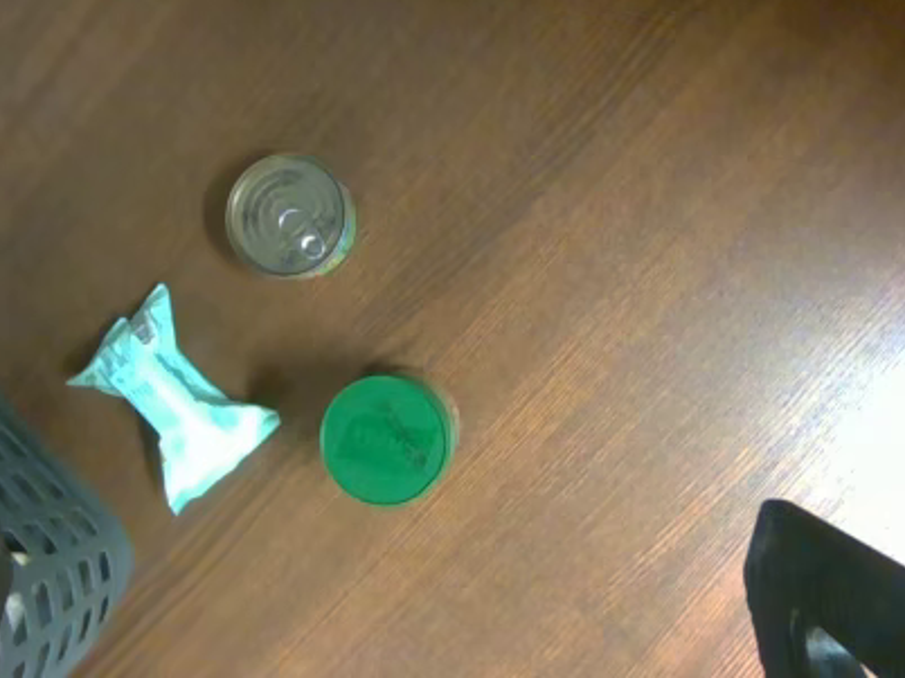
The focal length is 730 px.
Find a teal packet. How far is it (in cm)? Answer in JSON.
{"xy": [214, 429], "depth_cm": 43.3}
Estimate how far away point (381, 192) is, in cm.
46.6
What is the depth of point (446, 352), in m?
0.450
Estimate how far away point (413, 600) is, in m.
0.440
